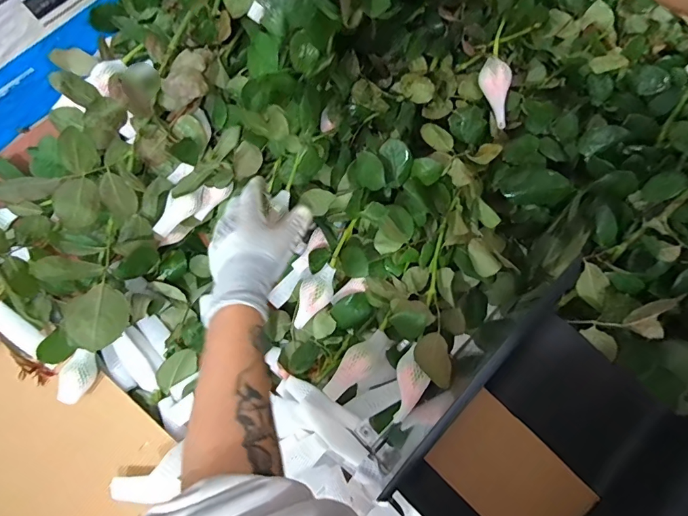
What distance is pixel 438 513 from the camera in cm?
35.3

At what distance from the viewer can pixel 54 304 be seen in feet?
1.700

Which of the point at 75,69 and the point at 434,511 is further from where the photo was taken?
the point at 75,69

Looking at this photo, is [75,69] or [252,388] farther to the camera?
[75,69]

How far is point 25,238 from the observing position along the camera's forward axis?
1.659ft

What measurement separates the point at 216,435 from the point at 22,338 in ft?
1.110

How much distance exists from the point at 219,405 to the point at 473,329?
0.293 m

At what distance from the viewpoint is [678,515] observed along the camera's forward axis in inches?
11.91

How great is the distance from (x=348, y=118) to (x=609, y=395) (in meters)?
0.415

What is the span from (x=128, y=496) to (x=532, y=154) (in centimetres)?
58.4

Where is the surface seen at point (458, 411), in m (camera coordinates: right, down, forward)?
(0.097, 0.129, 0.352)

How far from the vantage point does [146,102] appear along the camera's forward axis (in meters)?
0.465

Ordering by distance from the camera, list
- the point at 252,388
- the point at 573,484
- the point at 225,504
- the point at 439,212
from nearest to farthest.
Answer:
the point at 225,504 → the point at 252,388 → the point at 573,484 → the point at 439,212

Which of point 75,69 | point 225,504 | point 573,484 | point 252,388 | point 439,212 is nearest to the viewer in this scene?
point 225,504

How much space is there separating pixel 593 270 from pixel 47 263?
0.522 metres

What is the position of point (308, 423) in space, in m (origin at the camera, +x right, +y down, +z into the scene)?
(-0.037, 0.172, 0.434)

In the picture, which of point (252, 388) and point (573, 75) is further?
point (573, 75)

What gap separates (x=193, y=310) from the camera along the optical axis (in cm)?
51.1

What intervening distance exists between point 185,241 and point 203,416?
0.270 metres

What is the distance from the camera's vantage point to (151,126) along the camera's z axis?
1.546ft

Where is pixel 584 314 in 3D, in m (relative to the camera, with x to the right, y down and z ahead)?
(0.226, 0.053, 0.395)

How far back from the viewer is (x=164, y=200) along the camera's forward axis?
50.5cm

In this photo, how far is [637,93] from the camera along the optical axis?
52.1cm
